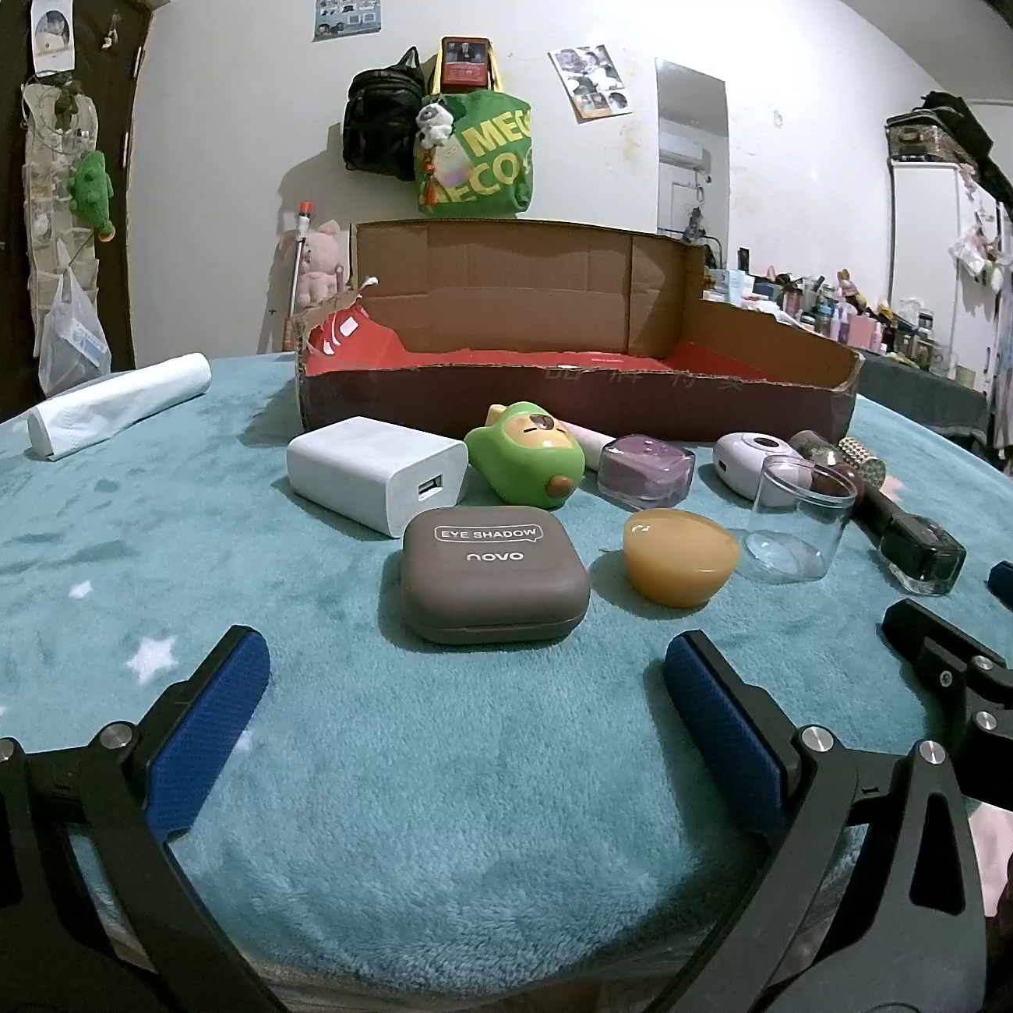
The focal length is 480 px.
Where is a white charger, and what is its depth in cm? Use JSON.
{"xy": [375, 473], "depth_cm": 15.4}
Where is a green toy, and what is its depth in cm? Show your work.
Pixel: (527, 455)
Edges: (486, 423), (570, 493)
Apparent span = √((570 - 486)² + (493 - 423)²) = 109 px
Physical span ≈ 4.2 cm
Depth = focal length × physical span / apparent span = 480 × 4.2 / 109 = 18.5 cm
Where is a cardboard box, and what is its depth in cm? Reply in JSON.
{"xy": [595, 325], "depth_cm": 46.6}
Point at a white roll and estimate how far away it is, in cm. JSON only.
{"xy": [76, 420], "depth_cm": 23.3}
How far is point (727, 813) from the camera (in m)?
0.068
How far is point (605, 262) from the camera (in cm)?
43.8
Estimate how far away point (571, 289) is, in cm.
44.9
